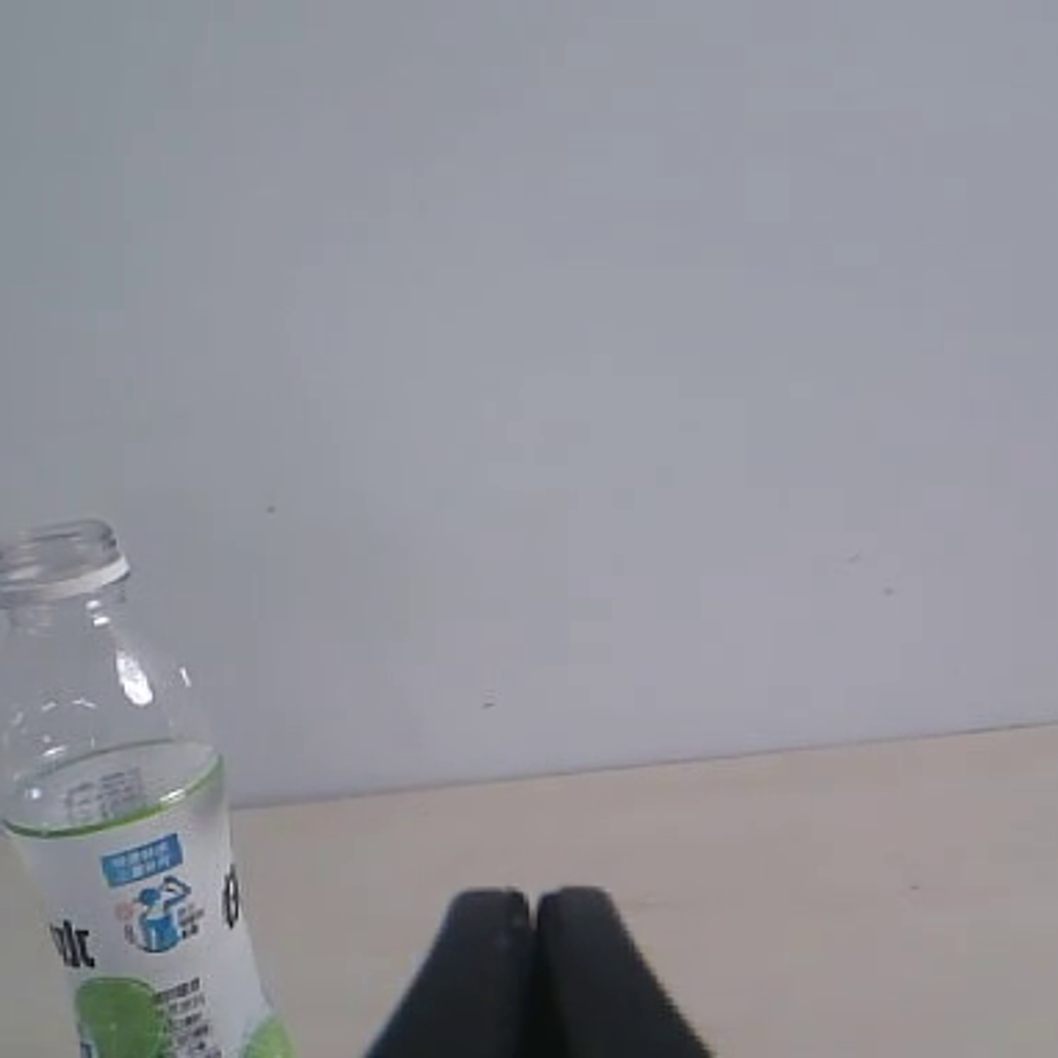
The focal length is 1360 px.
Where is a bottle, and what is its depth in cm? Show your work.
Location: (114, 815)
Endpoints: (36, 886), (228, 831)
Size in the image = sqrt((228 - 36)^2 + (886 - 831)^2) = 200 px
Real size ≈ 5.8 cm
Depth = focal length * real size / size in the image = 1360 * 5.8 / 200 = 39.4 cm
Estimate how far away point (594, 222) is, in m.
0.612
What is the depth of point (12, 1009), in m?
0.580
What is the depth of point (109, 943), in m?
0.412
